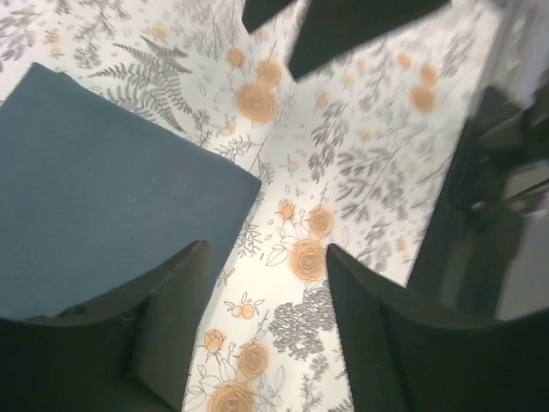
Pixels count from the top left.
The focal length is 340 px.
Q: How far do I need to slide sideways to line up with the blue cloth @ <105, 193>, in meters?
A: left: 0.137
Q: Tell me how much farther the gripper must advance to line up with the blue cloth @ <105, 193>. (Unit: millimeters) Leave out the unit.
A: 109
